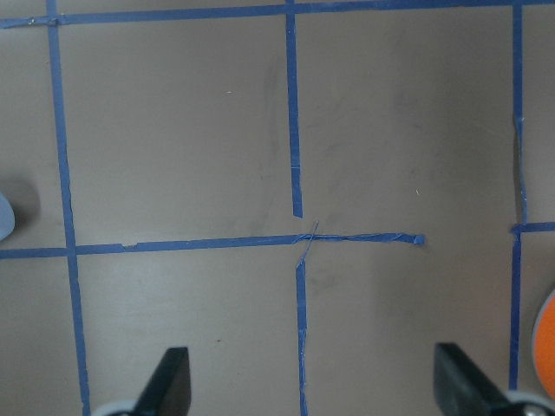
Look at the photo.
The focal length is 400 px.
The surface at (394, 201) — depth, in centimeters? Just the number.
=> 43.1
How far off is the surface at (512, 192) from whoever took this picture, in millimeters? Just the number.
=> 432
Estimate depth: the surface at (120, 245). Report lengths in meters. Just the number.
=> 0.431
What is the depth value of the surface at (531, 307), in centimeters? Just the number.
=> 44.4
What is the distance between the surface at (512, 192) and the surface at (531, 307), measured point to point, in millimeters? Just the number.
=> 130
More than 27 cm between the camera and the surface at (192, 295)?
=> yes
